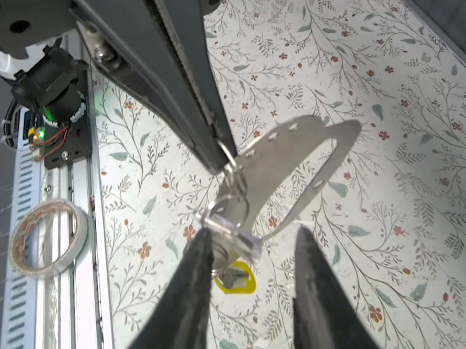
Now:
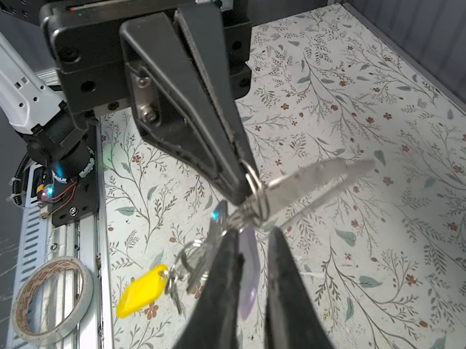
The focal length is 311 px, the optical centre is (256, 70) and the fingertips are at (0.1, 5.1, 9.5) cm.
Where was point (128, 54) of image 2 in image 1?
[70, 2]
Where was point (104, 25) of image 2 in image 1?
out of view
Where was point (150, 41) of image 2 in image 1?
out of view
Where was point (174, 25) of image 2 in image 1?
out of view
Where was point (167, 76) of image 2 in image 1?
[125, 43]
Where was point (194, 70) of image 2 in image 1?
[162, 34]
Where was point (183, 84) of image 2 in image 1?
[149, 55]
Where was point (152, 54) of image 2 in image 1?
[102, 13]
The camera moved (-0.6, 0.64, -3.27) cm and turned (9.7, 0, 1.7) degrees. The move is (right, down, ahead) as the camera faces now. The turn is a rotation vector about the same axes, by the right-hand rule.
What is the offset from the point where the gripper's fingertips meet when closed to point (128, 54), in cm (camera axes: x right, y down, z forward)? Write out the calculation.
Match in image 1: (70, 2)
Lens distortion: small
With the camera's turn undone = (70, 2) rotated by (-9.7, 0, -1.7) degrees = (73, 61)
Parallax in x = 73 - 128 = -55 px
Pixels from centre = 73 - 256 = -183 px
Depth = (focal length * move right - pixels from centre * move ahead) / parallax = (311 * (-0.6) - (-183) * (-3.27)) / (-55) = (-186.6 - 598.41) / (-55) = -785.01 / (-55) = 14.3 cm
Right of the camera = (x - centre x) * depth / focal length = (128 - 256) * 14.3 / 311 = -5.9 cm
Down from the camera = (y - centre y) * depth / focal length = (54 - 70) * 14.3 / 311 = -0.7 cm
Offset = (right, down, depth) - fingertips = (-5.9, -0.7, 14.3) - (0.1, 5.1, 9.5) = (-6.0, -5.8, 4.8) cm
Is that point where the fingertips would close? no
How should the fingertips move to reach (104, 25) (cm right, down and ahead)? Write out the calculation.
Match in image 1: out of view, so can't triangulate
Depth ~ 12.9 cm
Right of the camera = (x - centre x) * depth / focal length = (104 - 256) * 12.9 / 311 = -6.3 cm
Down from the camera = (y - centre y) * depth / focal length = (25 - 70) * 12.9 / 311 = -1.9 cm
Offset = (right, down, depth) - fingertips = (-6.3, -1.9, 12.9) - (0.1, 5.1, 9.5) = (-6.4, -7.0, 3.4) cm
Is that point where the fingertips would close? no
